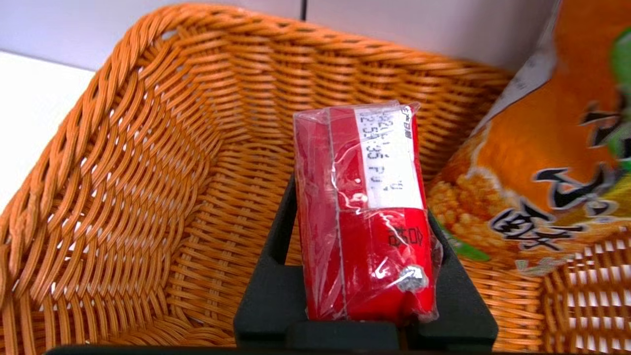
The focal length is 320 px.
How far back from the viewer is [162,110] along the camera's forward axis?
0.566 ft

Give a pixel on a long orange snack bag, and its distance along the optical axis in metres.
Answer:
[546,162], 0.126 metres

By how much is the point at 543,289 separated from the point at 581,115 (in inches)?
5.05

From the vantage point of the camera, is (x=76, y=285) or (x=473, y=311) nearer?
(x=473, y=311)

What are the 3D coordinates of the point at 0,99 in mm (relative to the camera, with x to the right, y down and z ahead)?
(-236, -59, 237)

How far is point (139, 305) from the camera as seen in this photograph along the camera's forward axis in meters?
0.161

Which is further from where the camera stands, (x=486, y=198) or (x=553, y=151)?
(x=486, y=198)

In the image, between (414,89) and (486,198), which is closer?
(486,198)

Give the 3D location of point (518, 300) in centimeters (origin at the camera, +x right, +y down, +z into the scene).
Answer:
(12.2, 7.4, 19.3)

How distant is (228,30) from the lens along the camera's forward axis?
171mm

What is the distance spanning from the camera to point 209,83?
0.631ft

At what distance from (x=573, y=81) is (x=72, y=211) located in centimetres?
20.1

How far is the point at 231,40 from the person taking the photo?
0.175m

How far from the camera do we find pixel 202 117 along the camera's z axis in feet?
0.658

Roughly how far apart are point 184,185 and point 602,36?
0.201 m

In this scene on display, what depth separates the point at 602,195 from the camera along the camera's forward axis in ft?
0.374

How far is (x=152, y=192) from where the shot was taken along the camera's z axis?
0.172 m

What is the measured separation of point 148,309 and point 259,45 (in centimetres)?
15.3
